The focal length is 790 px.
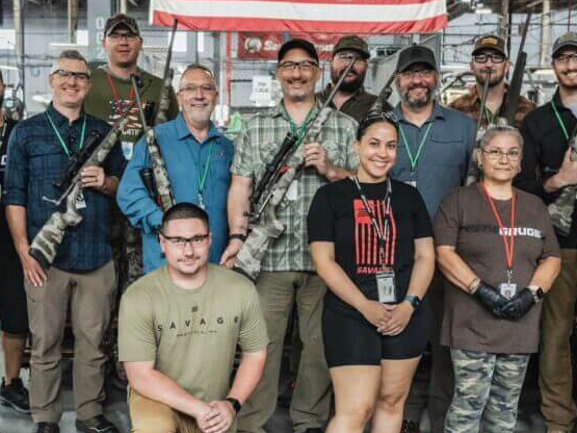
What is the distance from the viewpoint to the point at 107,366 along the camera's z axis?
4877 mm

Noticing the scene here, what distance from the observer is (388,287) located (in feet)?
10.3

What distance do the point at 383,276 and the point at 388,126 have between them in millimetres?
598

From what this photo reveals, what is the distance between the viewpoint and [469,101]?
196 inches

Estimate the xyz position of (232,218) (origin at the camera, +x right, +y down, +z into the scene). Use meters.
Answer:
(-0.26, 0.01, 3.66)

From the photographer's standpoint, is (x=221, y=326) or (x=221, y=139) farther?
(x=221, y=139)

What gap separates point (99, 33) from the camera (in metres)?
5.27

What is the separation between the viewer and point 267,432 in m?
4.18

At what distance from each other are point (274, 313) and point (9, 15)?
87.1ft

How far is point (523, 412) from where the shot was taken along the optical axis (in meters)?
4.48

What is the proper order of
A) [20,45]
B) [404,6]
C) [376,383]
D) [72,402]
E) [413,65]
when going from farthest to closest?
[20,45]
[404,6]
[72,402]
[413,65]
[376,383]

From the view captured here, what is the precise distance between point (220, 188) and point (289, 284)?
0.57m

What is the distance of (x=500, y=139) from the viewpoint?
3.23 meters

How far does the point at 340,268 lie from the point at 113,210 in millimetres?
1602

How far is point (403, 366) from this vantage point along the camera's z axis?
313 centimetres

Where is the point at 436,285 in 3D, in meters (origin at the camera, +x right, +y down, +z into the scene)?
(0.72, 0.34, 3.82)

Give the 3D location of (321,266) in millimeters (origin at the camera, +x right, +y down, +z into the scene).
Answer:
(132, 201, 3135)

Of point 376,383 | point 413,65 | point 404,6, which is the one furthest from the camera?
point 404,6

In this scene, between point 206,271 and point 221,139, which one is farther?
point 221,139

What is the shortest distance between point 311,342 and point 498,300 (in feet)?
3.23

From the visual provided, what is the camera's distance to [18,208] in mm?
3834

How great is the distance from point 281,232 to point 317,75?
82 cm

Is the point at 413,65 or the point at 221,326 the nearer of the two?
the point at 221,326
